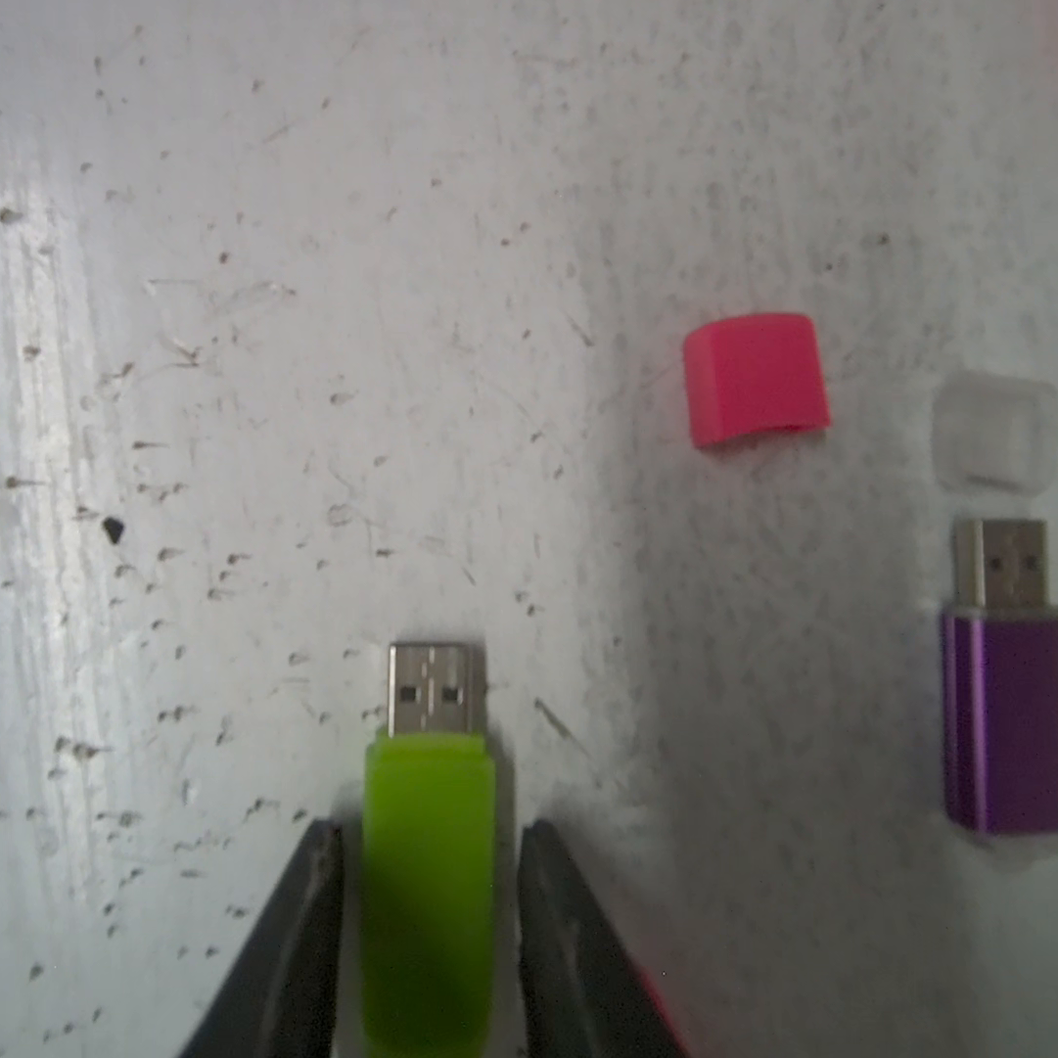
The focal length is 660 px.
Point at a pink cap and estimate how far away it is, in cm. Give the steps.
Position in the image: (757, 379)
Opposite edges: (741, 315), (762, 436)
Size in the image = sqrt((762 - 741)^2 + (436 - 315)^2) = 123 px
Real size: about 1.7 cm
Depth = focal length * real size / size in the image = 660 * 1.7 / 123 = 9.1 cm
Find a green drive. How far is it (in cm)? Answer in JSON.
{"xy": [431, 817], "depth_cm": 9.0}
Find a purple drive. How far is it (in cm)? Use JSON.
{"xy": [1006, 714], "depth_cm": 10.0}
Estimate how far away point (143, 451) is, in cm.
9.7
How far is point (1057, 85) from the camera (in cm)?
11.2
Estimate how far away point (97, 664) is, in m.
0.096
